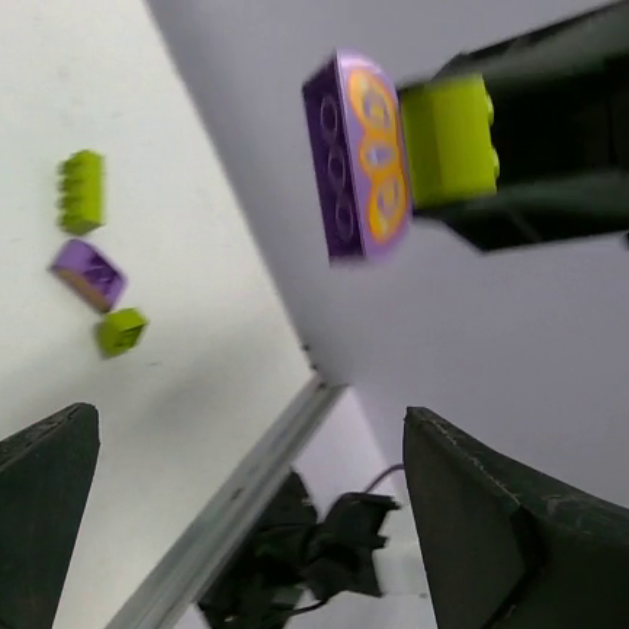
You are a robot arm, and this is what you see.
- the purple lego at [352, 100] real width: 0.031 meters
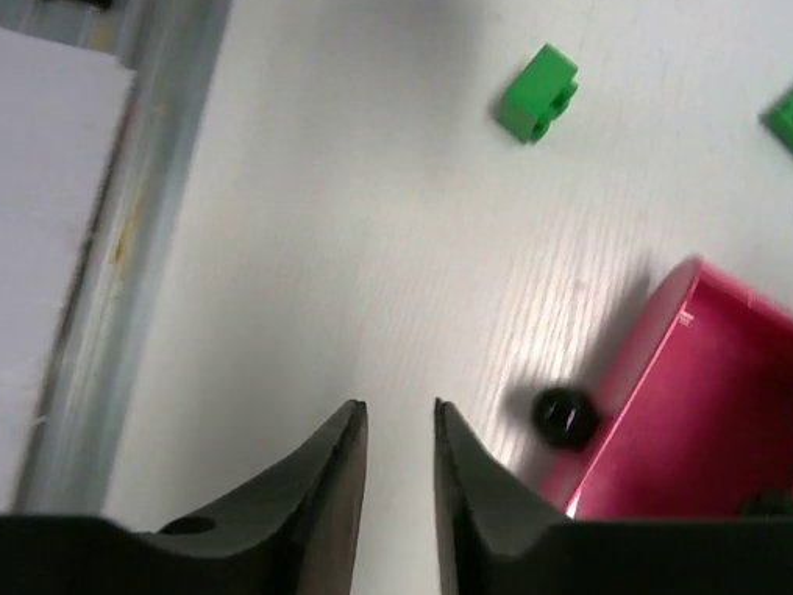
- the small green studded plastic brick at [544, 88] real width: 0.026 meters
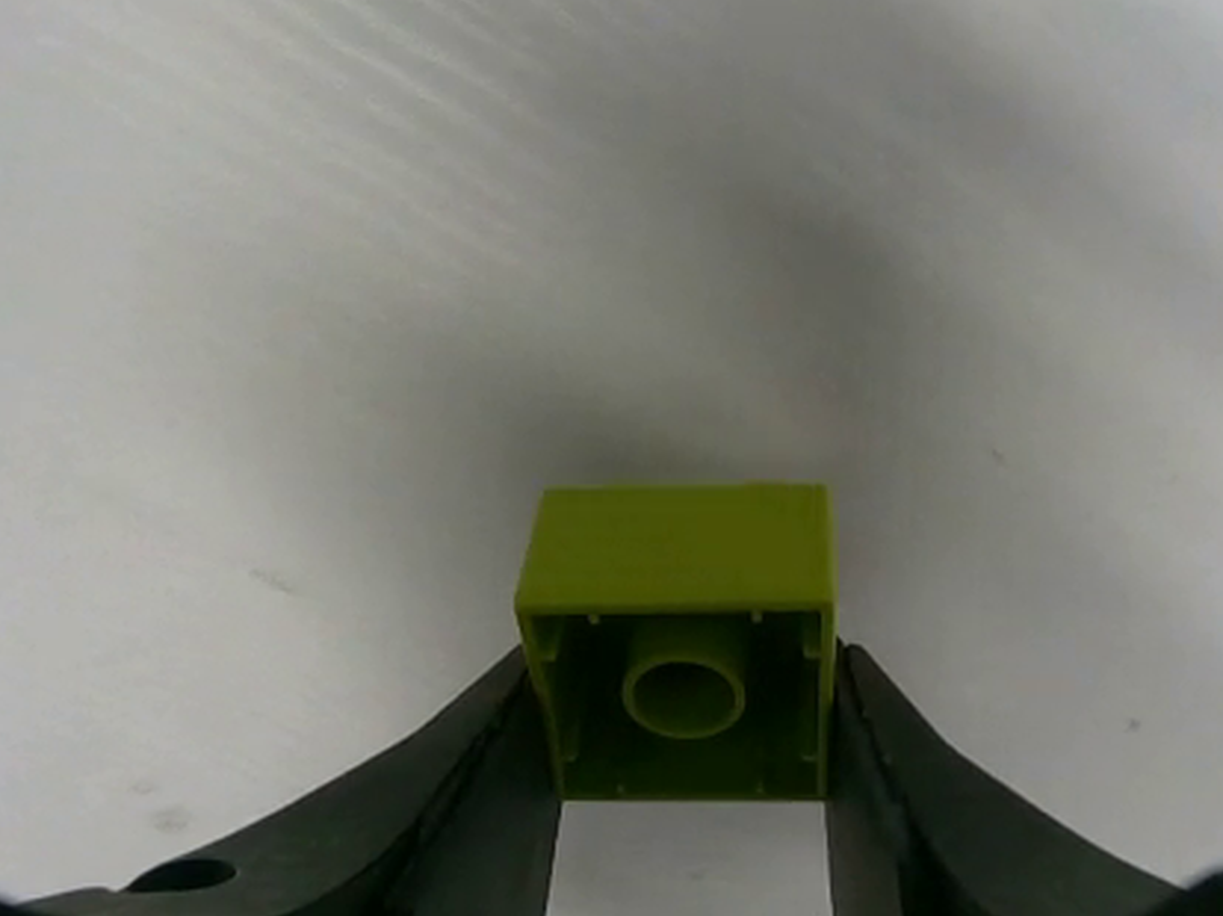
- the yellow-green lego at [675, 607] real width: 0.033 meters
